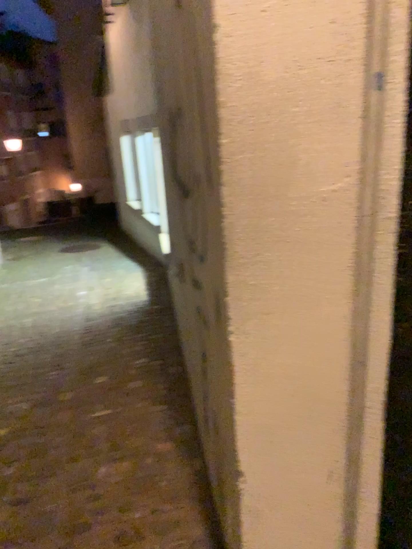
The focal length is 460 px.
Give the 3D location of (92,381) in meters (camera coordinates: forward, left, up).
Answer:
(2.74, 0.67, -0.68)

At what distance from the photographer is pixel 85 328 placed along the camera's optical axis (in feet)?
12.1

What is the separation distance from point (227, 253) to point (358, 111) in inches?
13.1

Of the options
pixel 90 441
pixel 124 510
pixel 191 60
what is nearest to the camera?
pixel 191 60

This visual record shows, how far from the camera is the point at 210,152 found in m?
0.83

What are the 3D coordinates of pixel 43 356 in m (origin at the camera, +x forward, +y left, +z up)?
(3.21, 1.14, -0.61)

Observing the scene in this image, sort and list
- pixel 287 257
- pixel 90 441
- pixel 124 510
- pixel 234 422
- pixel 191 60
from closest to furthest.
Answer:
pixel 287 257
pixel 191 60
pixel 234 422
pixel 124 510
pixel 90 441

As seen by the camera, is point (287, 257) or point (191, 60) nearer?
point (287, 257)

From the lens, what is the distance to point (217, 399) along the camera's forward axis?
98 cm

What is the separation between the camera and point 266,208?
839 millimetres

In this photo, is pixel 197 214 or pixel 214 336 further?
pixel 197 214

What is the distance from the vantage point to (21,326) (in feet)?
12.7

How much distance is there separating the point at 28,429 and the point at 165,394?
706 mm

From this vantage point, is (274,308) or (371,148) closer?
(371,148)

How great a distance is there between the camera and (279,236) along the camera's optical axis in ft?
2.80

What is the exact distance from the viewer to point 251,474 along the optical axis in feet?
3.36

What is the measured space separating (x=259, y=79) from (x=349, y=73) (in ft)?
0.48

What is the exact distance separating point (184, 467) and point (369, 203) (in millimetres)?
1439

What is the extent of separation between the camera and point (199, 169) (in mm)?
954

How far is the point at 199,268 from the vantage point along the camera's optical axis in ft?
3.53

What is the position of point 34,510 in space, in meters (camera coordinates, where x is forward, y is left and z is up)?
(1.72, 0.64, -0.91)

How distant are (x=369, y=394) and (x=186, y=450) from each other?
122 centimetres

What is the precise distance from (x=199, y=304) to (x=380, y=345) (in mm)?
451
